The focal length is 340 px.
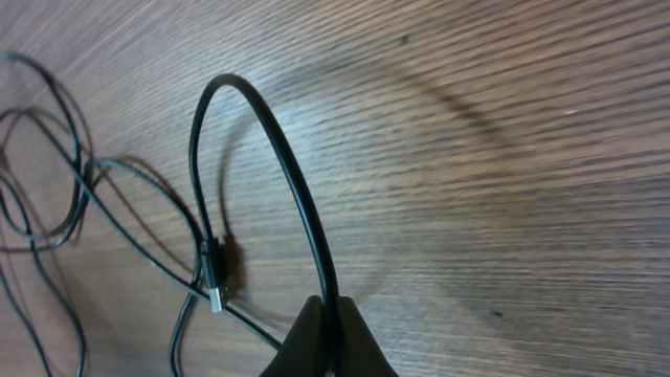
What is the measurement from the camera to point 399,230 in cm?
12.2

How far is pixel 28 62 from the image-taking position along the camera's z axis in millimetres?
215

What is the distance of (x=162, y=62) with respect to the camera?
0.160 metres

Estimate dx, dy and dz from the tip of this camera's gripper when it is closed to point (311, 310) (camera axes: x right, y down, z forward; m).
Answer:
(-0.005, -0.006, -0.014)

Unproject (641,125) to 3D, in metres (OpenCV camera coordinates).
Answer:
(0.079, -0.016, 0.086)

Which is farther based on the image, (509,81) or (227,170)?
(227,170)

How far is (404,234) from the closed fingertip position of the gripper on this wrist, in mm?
41

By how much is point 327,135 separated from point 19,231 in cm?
29.7

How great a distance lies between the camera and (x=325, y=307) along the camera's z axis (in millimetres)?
84

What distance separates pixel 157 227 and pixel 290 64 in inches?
4.79

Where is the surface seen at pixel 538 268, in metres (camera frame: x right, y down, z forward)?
(0.063, 0.025, 0.103)

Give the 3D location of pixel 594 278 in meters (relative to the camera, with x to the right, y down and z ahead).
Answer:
(0.076, 0.026, 0.097)

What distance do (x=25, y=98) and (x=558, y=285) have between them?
315mm

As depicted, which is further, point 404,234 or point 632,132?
point 404,234

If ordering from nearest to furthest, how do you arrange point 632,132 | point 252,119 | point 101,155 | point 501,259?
1. point 632,132
2. point 501,259
3. point 252,119
4. point 101,155

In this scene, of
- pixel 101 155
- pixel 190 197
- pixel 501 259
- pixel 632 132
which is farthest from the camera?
pixel 101 155

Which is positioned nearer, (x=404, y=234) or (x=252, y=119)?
(x=404, y=234)

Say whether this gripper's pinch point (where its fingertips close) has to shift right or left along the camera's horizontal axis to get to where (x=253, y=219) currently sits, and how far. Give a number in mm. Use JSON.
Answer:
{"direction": "left", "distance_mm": 35}

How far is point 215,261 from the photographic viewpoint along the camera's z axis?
0.528 ft

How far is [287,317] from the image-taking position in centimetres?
15.6

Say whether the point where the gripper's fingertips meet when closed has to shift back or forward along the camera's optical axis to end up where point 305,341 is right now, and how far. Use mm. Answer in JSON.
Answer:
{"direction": "back", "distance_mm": 28}

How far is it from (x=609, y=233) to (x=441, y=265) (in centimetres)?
4.8

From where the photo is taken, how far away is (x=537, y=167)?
98mm

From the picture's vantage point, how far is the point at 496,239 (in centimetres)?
10.7

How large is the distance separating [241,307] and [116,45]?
5.82 inches

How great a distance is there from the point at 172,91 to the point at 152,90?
0.048ft

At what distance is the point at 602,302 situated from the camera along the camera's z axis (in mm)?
97
